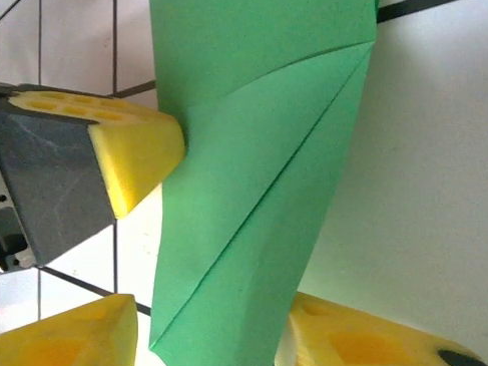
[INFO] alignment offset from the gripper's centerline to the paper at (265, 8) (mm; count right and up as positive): (21, 61)
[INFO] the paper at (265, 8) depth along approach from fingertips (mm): 71
